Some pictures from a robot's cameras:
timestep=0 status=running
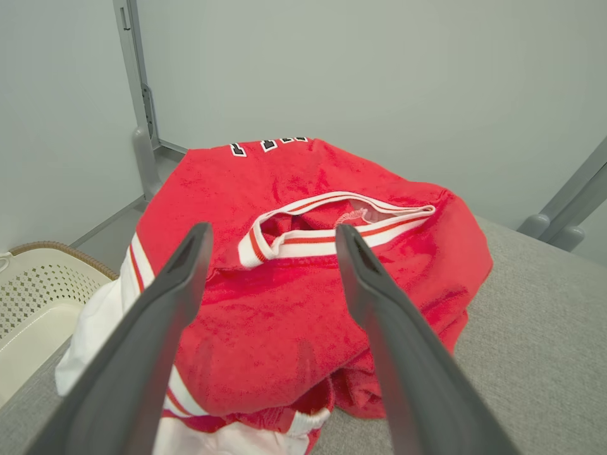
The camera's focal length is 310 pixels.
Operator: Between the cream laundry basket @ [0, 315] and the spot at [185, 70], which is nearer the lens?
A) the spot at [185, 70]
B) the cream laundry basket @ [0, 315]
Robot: B)
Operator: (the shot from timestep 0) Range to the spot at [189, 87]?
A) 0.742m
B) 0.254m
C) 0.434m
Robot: A)
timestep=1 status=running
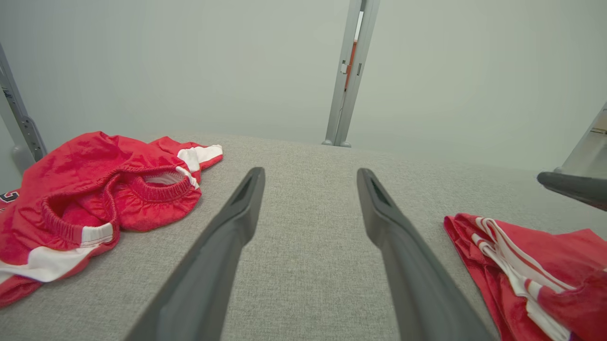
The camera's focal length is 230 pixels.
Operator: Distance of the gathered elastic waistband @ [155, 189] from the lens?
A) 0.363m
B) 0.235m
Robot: B)
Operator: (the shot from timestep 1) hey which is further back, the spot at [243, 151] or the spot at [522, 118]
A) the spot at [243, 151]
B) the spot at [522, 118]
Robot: B)
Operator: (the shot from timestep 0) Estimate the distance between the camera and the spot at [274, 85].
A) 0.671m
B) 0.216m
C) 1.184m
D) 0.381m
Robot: A)
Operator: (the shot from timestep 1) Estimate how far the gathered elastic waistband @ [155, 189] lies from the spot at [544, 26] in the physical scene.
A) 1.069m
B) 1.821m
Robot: A)
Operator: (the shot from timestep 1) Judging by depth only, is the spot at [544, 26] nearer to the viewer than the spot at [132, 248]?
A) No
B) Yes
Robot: A)
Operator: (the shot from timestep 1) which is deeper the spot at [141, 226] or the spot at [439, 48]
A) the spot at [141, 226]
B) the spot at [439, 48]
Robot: B)
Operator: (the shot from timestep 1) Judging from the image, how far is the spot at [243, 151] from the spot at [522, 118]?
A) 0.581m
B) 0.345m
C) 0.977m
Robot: C)
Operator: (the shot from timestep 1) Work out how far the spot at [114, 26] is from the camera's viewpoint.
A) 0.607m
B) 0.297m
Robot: A)
